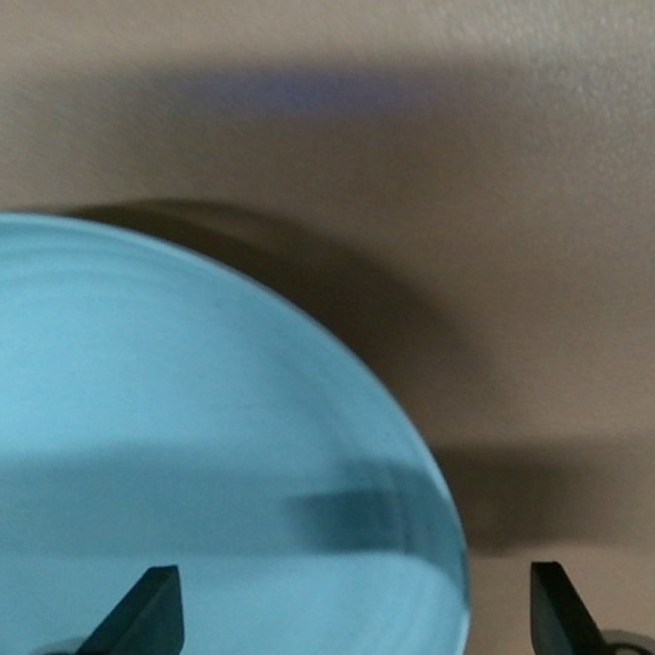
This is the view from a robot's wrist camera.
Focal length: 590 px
**Question:** how far is the plate near (135, 462) away from the gripper tips
A rough figure will do.
**Answer:** I estimate 7 centimeters.

